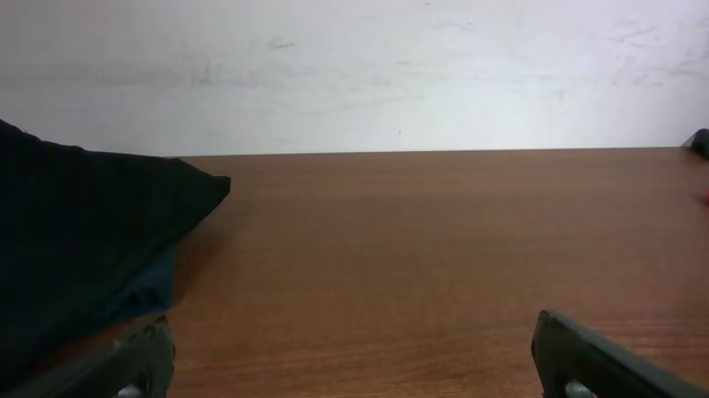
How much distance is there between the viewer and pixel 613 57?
59.7 centimetres

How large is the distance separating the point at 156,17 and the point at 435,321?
1.739 ft

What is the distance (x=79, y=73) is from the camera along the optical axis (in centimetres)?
53.5

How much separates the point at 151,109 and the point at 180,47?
0.108m

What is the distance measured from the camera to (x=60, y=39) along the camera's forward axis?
511 millimetres

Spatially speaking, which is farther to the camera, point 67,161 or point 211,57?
point 211,57

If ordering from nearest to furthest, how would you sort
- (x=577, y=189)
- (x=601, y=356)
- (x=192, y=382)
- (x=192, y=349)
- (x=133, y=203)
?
(x=601, y=356), (x=192, y=382), (x=192, y=349), (x=133, y=203), (x=577, y=189)

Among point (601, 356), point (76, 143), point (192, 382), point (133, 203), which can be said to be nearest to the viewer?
point (601, 356)

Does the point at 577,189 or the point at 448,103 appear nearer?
the point at 577,189

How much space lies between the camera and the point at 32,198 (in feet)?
1.098

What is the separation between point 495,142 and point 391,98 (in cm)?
20.5

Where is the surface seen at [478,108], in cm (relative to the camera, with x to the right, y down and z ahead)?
(20.6, -15.2, 61.8)

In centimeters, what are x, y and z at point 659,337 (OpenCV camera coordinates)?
(25.5, 11.6, 30.5)

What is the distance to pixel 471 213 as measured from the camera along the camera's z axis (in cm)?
47.2

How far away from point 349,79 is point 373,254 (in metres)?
0.306

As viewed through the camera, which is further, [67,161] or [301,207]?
[301,207]

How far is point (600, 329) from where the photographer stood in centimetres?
31.1

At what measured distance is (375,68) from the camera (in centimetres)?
57.3

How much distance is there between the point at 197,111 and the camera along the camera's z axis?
0.579 m

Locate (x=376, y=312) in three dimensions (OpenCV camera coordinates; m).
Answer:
(0.019, 0.100, 0.325)

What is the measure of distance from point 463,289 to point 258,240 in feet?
0.733

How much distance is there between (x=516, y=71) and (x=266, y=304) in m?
0.523

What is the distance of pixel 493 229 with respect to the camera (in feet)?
1.449
